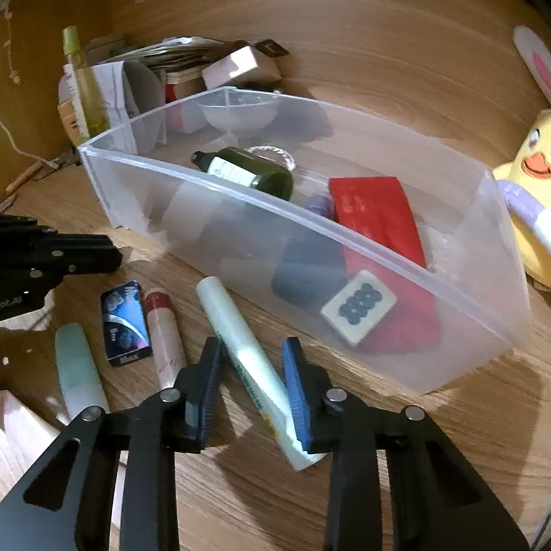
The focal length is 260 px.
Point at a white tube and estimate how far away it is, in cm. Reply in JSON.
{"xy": [267, 391], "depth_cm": 10.0}
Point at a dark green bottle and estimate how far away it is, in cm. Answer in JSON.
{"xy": [236, 165], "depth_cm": 16.0}
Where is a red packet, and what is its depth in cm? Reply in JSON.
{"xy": [373, 207], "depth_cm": 15.5}
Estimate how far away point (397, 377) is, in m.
0.11
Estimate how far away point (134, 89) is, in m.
0.22
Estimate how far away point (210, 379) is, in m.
0.09
